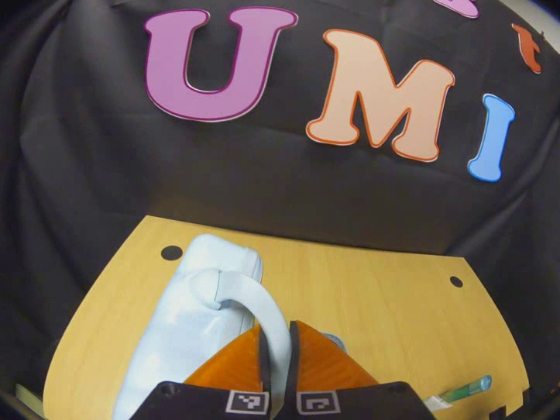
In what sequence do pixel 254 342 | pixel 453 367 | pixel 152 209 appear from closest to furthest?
pixel 254 342 → pixel 453 367 → pixel 152 209

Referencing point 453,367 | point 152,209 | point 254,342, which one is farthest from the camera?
point 152,209

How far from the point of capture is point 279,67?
40.7 cm

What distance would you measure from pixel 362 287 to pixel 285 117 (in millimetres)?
481

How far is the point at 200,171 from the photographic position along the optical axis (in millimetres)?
559

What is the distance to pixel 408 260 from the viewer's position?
68.0cm

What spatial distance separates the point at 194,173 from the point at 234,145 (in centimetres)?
13.0

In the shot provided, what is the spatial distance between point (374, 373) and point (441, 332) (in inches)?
9.24

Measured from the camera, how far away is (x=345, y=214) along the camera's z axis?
62.7cm

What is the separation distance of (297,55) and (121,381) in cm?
73.2

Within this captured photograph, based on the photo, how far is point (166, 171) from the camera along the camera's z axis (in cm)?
55.9

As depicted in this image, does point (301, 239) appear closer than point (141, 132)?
No

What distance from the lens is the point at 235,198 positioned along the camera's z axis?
60.9 centimetres

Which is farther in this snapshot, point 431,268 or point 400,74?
point 431,268

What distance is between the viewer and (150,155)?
52.8 centimetres

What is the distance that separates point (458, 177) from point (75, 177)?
105.9 centimetres

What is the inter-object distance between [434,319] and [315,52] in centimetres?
73.4

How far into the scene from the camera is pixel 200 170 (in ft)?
1.833

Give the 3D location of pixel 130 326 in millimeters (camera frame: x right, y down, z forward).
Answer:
(-281, 242, 352)

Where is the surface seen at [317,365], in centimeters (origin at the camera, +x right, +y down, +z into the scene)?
(1.6, 7.6, 8.6)

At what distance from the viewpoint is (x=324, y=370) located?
82mm

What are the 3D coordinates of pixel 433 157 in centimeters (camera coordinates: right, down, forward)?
(37.2, -15.0, 51.1)

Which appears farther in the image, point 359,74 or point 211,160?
point 211,160
